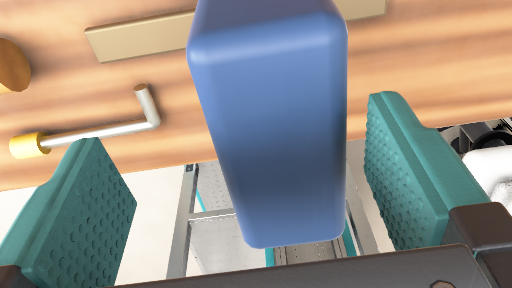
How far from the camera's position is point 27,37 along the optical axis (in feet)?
0.86

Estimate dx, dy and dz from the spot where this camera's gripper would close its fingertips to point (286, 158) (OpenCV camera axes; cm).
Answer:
(1.7, 0.1, -0.6)

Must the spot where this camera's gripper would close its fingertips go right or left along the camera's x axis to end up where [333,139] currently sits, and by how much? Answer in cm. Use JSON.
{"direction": "right", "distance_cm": 3.3}

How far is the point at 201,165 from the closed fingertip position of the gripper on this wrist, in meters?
1.08

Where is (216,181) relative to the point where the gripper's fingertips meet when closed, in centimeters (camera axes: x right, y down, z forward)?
(-13.7, 13.2, 111.8)

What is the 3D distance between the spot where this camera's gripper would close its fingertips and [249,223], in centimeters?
3.6

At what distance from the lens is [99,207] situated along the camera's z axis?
117mm

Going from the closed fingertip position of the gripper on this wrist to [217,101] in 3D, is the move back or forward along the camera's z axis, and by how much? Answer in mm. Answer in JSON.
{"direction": "back", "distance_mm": 23}

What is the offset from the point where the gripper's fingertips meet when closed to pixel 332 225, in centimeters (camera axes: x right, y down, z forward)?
(4.0, 3.2, 2.1)

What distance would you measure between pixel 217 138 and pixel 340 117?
4.3cm

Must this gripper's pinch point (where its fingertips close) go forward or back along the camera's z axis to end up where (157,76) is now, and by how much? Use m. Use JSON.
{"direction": "forward", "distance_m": 0.158}

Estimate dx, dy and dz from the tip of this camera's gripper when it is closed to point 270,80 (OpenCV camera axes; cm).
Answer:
(1.1, -2.3, -2.7)

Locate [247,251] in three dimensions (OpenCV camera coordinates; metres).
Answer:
(-0.027, 0.344, 1.101)

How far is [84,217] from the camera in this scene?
10.6 cm

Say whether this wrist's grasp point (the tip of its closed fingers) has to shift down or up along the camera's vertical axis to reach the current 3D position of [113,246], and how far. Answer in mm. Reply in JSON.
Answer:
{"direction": "down", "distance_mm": 32}

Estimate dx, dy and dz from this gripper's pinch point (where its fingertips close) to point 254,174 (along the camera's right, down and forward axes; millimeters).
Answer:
(6, 8, -2)

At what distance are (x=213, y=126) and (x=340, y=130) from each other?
44 millimetres

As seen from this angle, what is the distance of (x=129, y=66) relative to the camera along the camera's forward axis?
282 mm

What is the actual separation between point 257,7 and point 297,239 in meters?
0.10

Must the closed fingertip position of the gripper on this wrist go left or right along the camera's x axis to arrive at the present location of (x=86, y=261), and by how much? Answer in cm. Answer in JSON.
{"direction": "left", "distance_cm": 4.6}
